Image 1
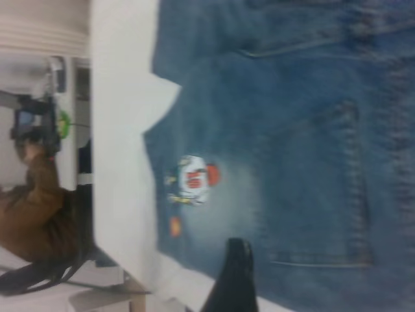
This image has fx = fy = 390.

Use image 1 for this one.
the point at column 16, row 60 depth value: 239.1 cm.
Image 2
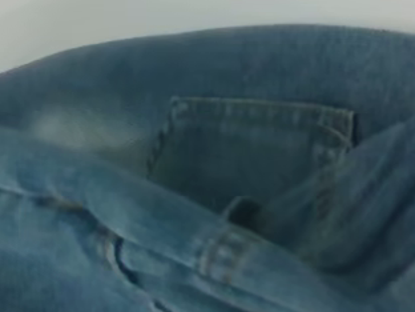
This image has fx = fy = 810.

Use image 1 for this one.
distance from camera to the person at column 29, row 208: 200.7 cm.
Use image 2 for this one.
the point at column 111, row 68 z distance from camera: 42.7 cm.
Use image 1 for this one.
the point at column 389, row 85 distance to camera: 25.3 cm.
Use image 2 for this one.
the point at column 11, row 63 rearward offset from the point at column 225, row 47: 17.3 cm.
